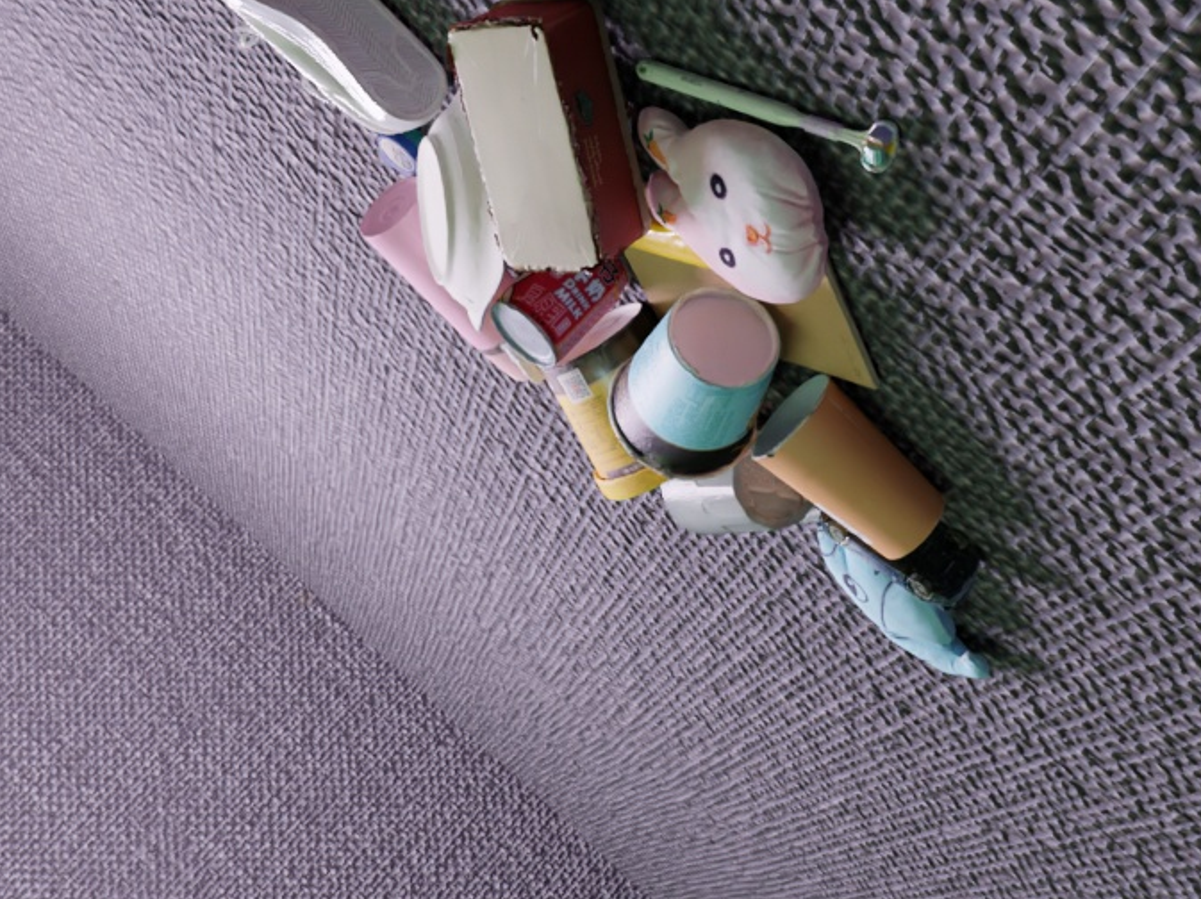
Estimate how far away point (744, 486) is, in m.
1.222
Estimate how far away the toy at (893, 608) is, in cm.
125.5
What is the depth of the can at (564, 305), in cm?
122.7
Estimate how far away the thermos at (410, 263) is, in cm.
134.2
